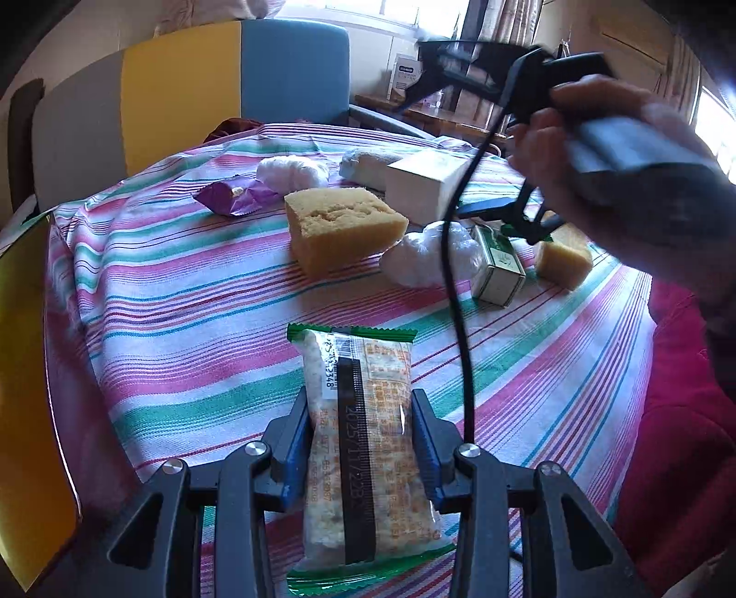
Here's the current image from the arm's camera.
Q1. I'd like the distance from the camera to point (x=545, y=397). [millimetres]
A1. 142 millimetres.

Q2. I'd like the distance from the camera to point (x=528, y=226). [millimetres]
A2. 188 millimetres.

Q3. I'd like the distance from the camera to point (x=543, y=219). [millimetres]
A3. 184 millimetres.

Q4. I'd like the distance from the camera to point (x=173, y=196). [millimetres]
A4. 222 millimetres.

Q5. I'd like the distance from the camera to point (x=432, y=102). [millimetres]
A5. 1036 millimetres.

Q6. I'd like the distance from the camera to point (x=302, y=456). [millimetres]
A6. 83 millimetres.

